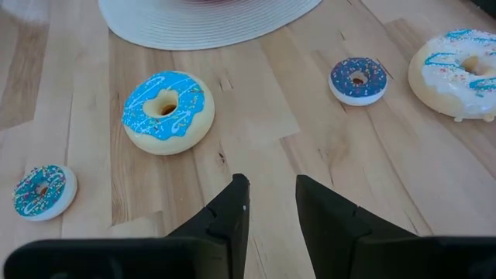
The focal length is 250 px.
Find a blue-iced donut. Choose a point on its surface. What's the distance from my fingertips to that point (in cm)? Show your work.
Where the fingertips would meet: at (273, 185), depth ≈ 10.9 cm
Blue-iced donut: at (359, 77), depth ≈ 22.3 cm
Ahead = object depth − fingertip depth = 22.3 − 10.9 = 11.4 cm
Right of the fingertips ≈ 8.7 cm
Down from the fingertips ≈ -7.6 cm
Total distance = √(ahead² + right² + down²) = √(11.4² + 8.7² + (-7.6)²) = 16.2 cm
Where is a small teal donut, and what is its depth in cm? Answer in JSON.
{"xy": [33, 202], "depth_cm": 20.5}
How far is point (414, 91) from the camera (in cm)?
21.7
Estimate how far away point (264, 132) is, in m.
0.226
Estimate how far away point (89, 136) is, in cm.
25.1
